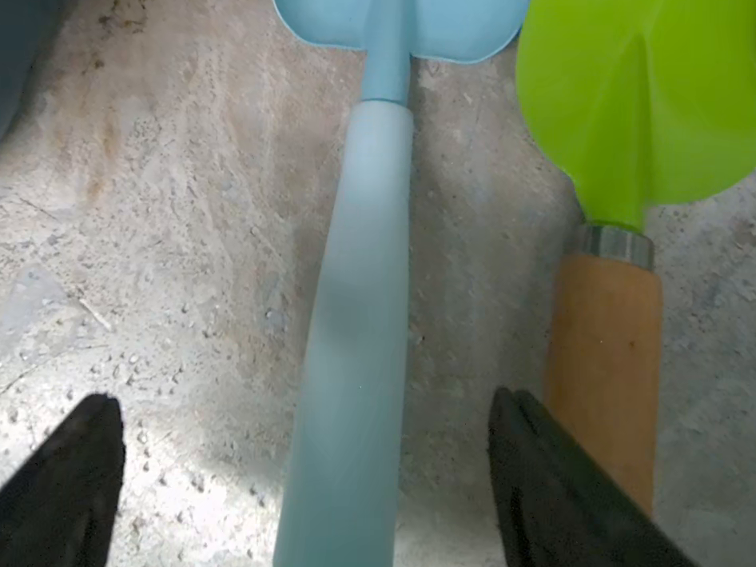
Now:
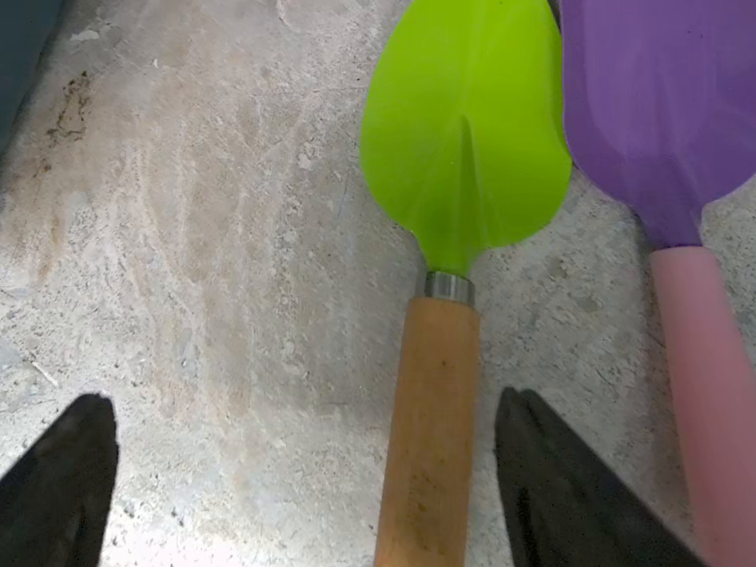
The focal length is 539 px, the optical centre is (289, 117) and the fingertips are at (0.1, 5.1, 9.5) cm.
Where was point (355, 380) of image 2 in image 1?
[482, 350]
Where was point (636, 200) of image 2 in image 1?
out of view
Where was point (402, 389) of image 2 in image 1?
[562, 371]
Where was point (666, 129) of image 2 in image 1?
out of view
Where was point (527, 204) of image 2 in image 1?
[725, 149]
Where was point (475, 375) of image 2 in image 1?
[658, 359]
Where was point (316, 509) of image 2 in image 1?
[429, 499]
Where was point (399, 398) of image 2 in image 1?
[550, 380]
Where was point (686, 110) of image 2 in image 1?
out of view
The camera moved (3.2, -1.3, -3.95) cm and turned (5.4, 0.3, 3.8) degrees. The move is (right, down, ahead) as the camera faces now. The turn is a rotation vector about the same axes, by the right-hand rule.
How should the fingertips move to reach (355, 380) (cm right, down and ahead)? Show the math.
Same point in image 1: (482, 350)
Lens distortion: small
With the camera's turn undone = (482, 350) rotated by (-5.4, -0.3, -3.8) degrees = (505, 398)
Disparity in x = 505 - 355 = 150 px
Pixels from centre = 505 - 289 = 216 px
Depth = (focal length * move right - pixels from centre * move ahead) / disparity = (539 * 3.2 - 216 * (-3.95)) / 150 = (1724.8 - (-853.2)) / 150 = 2578 / 150 = 17.2 cm
Right of the camera: about 2.1 cm
Down from the camera: about 7.8 cm
Offset = (right, down, depth) - fingertips = (2.1, 7.8, 17.2) - (0.1, 5.1, 9.5) = (2.0, 2.7, 7.7) cm
Would the fingertips close on that exact spot? no
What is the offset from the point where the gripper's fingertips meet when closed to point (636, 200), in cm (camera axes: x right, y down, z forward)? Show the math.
Same point in image 1: out of view, so can't triangulate
Depth by eye: about 17.6 cm
Right of the camera: about 11.3 cm
Down from the camera: about 2.5 cm
Offset = (right, down, depth) - fingertips = (11.3, 2.5, 17.6) - (0.1, 5.1, 9.5) = (11.2, -2.6, 8.1) cm
Would the fingertips close on that exact spot? no
